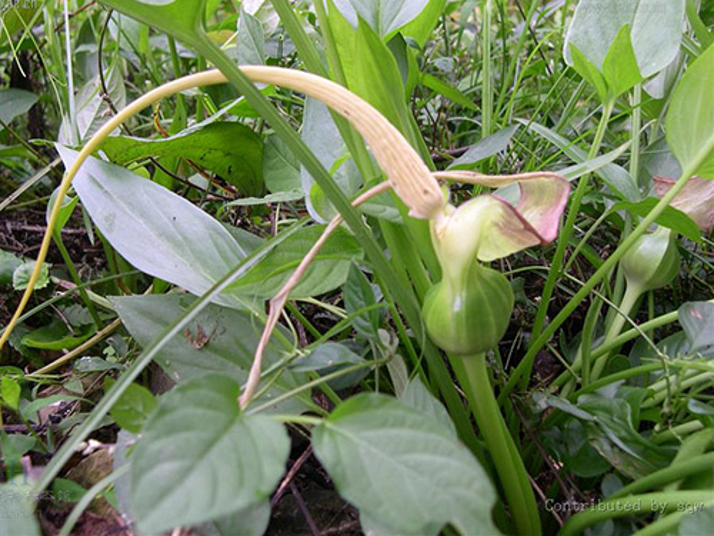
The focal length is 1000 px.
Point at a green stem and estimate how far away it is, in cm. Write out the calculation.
Pixel: (570, 223)
Endpoints: (536, 335), (610, 103)
Apparent size = √((610 − 536)² + (335 − 103)²) = 244 px
Actual size ≈ 5.8 cm
Depth = focal length × actual size ÷ apparent size = 1000 × 5.8 ÷ 244 = 23.8 cm
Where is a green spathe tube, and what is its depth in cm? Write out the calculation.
Pixel: (469, 310)
Endpoints: (433, 340), (506, 279)
Apparent size = √((506 − 433)² + (340 − 279)²) = 95 px
Actual size ≈ 1.8 cm
Depth = focal length × actual size ÷ apparent size = 1000 × 1.8 ÷ 95 = 18.9 cm
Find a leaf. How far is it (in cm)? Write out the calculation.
Pixel: (206, 342)
Endpoints: (110, 299), (309, 395)
Apparent size = √((309 − 110)² + (395 − 299)²) = 221 px
Actual size ≈ 4.9 cm
Depth = focal length × actual size ÷ apparent size = 1000 × 4.9 ÷ 221 = 22.2 cm
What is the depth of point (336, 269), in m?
0.226
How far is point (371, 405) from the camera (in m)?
0.175
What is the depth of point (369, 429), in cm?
17.2
